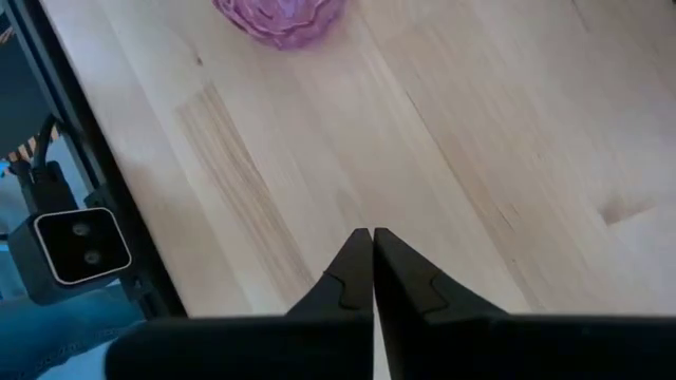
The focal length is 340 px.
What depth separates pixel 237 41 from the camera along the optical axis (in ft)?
0.678

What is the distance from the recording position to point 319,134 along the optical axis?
194mm

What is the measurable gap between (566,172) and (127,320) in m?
0.281

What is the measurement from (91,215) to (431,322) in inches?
8.79

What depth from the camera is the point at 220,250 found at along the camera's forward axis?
21.6 centimetres

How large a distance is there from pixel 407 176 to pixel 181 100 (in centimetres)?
15.1

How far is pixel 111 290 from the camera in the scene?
23.4 cm

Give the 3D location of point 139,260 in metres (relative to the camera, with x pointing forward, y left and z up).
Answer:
(0.227, 0.131, -0.049)

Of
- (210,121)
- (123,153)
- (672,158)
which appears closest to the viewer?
(672,158)

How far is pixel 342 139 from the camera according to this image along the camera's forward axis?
19.0 cm

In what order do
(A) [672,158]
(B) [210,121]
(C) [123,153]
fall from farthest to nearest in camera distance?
(C) [123,153] > (B) [210,121] > (A) [672,158]

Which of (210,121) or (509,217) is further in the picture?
(210,121)

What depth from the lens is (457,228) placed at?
0.573 feet

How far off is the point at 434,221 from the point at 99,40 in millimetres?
255

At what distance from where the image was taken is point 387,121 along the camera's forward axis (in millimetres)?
183

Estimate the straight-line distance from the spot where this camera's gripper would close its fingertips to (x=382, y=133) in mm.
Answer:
89

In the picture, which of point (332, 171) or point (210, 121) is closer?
point (332, 171)

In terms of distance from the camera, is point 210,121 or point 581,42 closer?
point 581,42

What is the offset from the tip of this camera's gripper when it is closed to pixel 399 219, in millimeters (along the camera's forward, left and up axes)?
(74, -23, 1)

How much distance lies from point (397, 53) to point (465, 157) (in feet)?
0.213

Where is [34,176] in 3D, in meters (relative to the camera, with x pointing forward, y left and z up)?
(0.207, 0.184, 0.006)

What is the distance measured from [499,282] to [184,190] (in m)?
0.192

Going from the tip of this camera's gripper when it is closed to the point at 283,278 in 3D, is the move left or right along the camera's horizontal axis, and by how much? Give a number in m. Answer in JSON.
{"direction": "left", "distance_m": 0.042}

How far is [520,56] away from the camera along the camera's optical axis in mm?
164

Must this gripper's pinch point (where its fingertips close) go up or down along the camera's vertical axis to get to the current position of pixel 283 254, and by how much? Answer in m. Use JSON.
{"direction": "down", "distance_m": 0.022}

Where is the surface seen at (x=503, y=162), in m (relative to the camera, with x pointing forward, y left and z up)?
(0.167, -0.082, 0.012)

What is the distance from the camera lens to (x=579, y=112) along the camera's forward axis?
15.7 cm
